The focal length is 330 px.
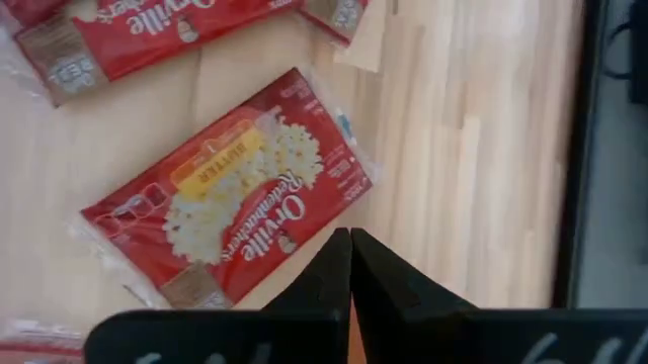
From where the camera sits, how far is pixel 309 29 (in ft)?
0.778

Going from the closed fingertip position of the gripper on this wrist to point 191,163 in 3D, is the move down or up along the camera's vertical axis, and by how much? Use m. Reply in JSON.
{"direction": "up", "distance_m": 0.032}

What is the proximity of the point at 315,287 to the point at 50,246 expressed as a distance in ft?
0.630

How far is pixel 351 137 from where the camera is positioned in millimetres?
256

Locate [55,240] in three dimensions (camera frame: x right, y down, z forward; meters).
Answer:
(-0.151, 0.031, 0.183)

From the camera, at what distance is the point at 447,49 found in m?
0.290

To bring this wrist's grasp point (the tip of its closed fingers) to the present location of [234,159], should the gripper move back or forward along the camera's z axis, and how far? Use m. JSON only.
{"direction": "forward", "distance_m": 0.099}

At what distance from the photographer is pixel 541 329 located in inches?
1.38

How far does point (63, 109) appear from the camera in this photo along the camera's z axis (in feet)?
0.597

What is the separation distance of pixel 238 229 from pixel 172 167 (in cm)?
5.5

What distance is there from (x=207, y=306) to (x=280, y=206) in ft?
0.256

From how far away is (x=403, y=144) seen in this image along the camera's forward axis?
27.6 cm

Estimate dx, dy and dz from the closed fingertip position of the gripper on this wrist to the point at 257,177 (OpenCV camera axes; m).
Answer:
(-0.053, -0.023, 0.105)

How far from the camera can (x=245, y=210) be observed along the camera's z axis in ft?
0.694

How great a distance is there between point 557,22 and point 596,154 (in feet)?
0.495

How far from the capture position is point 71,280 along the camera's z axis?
0.187 m

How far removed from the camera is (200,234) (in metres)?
0.202

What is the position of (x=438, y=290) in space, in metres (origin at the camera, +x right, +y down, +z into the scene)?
(0.023, 0.021, 0.065)

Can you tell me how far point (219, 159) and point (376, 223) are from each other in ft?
0.443

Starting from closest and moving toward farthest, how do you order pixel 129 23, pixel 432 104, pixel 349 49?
1. pixel 129 23
2. pixel 349 49
3. pixel 432 104

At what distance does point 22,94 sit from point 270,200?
0.479 feet

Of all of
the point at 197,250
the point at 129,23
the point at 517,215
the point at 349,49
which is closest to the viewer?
the point at 129,23

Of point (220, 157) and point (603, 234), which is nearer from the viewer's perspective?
point (220, 157)

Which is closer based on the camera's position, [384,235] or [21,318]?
[21,318]

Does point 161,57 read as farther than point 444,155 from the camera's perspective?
No

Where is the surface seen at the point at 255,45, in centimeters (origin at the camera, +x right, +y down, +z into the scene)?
(-4.6, -9.5, 22.3)

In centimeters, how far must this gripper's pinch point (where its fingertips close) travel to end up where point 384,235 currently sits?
17.0
